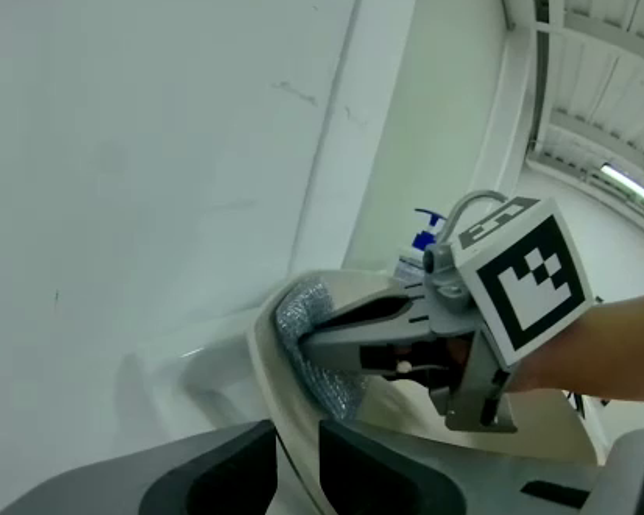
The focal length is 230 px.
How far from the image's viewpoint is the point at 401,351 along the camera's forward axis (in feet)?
0.462

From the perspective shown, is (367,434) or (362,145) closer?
(367,434)

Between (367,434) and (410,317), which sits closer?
(367,434)

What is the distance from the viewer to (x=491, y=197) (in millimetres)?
405

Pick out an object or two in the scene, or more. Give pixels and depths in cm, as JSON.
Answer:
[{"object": "scrubber", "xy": [309, 337], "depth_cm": 17.5}]

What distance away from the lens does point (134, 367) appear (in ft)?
0.447

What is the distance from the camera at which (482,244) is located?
11.2cm

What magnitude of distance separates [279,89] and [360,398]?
0.262 meters

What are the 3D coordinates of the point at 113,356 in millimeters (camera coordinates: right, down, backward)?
(-153, 66, -122)

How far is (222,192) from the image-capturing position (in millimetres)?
160

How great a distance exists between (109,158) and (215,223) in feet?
0.270

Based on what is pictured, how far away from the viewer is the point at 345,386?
0.185 metres

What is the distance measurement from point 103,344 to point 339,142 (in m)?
0.261

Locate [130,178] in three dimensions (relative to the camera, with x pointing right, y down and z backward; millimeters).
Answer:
(-107, -51, -110)

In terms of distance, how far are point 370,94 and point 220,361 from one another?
290mm

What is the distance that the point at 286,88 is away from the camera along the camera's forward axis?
0.164 metres

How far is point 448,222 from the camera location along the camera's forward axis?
452mm
